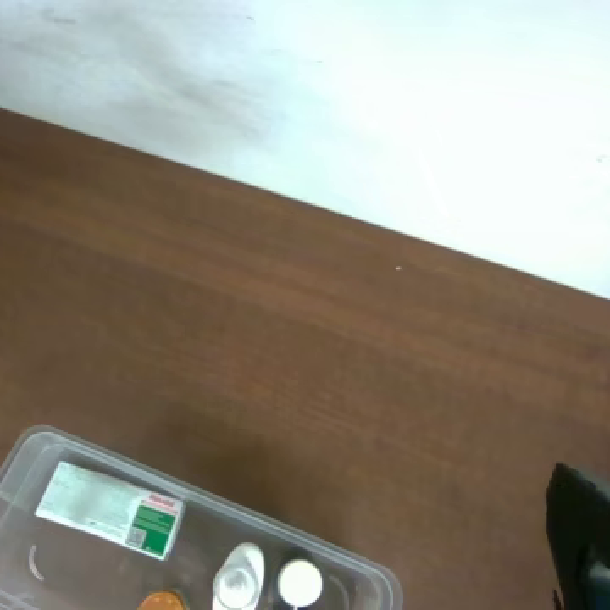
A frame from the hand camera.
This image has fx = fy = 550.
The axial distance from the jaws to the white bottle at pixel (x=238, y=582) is 19.6 centimetres.
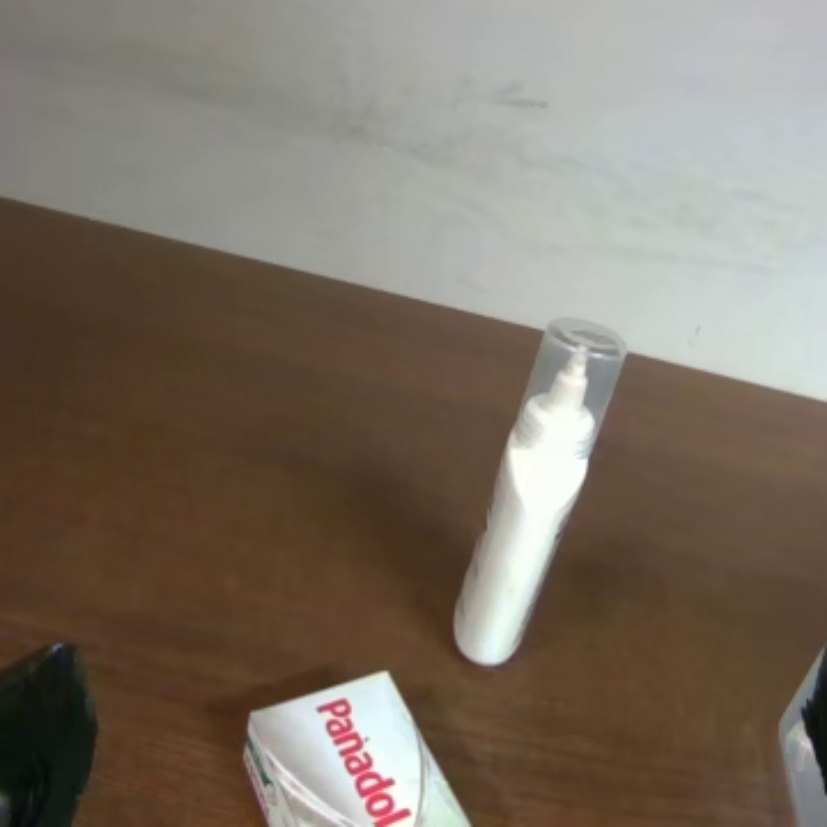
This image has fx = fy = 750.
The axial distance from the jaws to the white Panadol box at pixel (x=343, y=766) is 8.6 centimetres.
